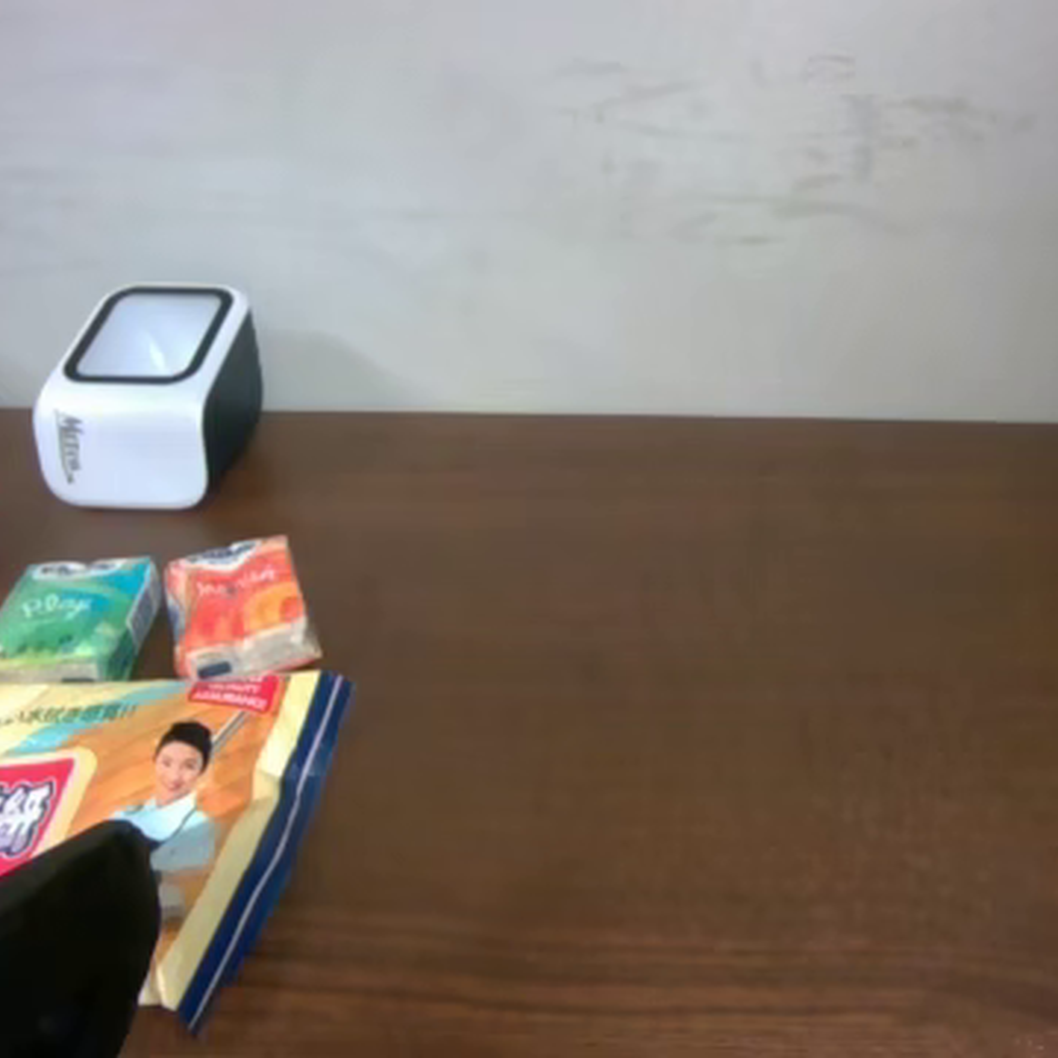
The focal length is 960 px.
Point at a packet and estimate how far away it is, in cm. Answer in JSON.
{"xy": [63, 636], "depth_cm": 36.5}
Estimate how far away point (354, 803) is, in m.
0.332
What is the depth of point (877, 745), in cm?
36.0
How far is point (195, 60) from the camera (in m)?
0.534
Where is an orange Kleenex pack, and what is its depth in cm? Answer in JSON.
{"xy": [239, 603], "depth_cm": 38.1}
